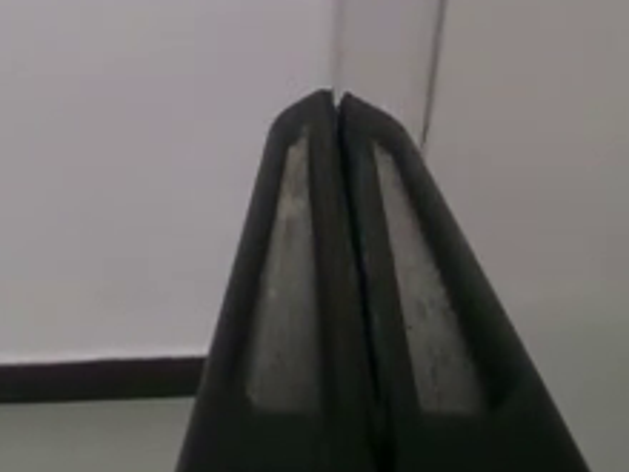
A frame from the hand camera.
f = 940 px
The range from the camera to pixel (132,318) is 103.3 centimeters.
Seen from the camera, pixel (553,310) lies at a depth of 66.2 centimeters.
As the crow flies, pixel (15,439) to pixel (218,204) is 39.5 centimeters.
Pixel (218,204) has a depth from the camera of 92.5 centimeters.
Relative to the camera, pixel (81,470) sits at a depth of 105.8 centimeters.
